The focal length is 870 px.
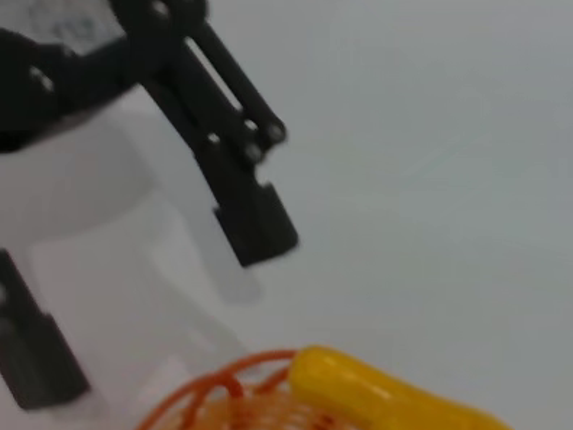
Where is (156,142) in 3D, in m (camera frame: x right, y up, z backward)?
(-0.046, 0.026, -0.310)

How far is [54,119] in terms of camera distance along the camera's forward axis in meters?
0.172

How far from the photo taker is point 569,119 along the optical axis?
0.408 m

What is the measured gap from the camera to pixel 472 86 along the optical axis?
0.391m

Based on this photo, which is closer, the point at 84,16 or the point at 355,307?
the point at 84,16

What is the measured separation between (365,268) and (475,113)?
0.105m

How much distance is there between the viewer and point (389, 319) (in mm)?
313

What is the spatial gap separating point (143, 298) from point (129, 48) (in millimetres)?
114

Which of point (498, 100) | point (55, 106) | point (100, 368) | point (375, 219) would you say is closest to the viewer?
point (55, 106)

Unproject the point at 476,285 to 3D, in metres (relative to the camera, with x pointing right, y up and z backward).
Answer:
(0.074, -0.027, -0.338)

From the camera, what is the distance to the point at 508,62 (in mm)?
409

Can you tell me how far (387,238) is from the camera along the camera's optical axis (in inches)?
13.00

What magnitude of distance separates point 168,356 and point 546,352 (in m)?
0.150

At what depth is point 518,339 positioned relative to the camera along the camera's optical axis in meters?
0.334

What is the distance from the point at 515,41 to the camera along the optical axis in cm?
41.9

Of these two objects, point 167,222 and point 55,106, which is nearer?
point 55,106

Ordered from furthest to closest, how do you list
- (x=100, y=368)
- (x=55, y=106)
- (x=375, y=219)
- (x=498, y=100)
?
(x=498, y=100)
(x=375, y=219)
(x=100, y=368)
(x=55, y=106)

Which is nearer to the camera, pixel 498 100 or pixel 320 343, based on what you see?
pixel 320 343

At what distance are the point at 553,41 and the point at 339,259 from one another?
0.627ft

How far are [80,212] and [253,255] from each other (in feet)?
0.300

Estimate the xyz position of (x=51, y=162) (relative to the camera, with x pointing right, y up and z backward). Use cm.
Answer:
(-7.7, 1.7, -29.0)

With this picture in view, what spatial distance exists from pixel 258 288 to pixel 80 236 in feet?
0.200

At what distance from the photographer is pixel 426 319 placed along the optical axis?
1.050 feet
